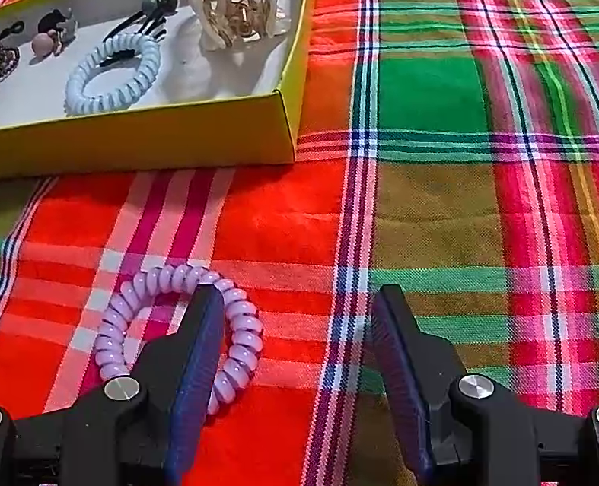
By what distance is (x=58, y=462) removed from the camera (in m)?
0.068

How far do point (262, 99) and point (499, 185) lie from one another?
8.5 centimetres

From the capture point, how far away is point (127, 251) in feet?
0.524

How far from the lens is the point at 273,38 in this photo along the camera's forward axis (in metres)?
0.213

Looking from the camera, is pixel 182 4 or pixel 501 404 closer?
pixel 501 404

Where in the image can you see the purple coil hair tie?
(176,330)

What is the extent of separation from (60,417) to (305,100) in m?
0.150

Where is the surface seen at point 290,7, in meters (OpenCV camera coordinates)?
(-0.005, -0.124, 0.225)

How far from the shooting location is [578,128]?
0.155 metres

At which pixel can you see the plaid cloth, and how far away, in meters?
(489, 128), 0.162 meters

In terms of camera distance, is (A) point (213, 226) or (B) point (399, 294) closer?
(B) point (399, 294)

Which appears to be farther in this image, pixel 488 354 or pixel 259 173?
pixel 259 173

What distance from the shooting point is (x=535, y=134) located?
0.514ft

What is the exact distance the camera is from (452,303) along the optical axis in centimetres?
13.1

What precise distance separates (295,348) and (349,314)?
0.019m

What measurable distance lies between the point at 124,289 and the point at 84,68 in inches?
5.52

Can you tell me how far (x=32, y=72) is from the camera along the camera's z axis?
0.245 metres

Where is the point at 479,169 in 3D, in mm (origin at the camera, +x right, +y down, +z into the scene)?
(63, -25, 154)

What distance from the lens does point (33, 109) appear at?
0.220 meters
